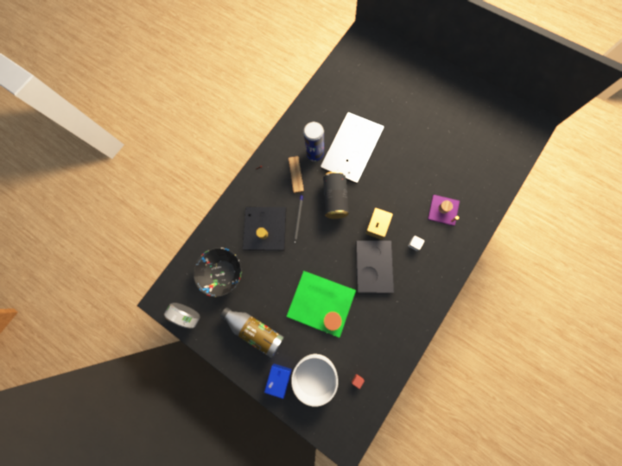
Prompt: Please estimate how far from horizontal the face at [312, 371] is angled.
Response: Approximately 0°

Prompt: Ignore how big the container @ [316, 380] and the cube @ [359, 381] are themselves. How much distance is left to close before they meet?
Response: Approximately 39 millimeters

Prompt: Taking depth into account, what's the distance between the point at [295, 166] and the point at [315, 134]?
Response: Approximately 143 millimeters

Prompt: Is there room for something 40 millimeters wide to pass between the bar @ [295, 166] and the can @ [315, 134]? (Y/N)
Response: N

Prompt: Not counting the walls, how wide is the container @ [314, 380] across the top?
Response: Approximately 108 millimeters

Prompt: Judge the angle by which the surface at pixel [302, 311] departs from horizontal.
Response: Approximately 0°

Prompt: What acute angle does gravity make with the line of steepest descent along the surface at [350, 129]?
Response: Approximately 89°

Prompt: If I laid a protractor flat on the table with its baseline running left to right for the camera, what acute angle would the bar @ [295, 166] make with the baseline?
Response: Approximately 81°

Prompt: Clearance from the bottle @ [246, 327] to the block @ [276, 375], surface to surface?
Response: Approximately 20 millimeters

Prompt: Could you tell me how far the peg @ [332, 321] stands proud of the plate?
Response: Approximately 16 millimeters

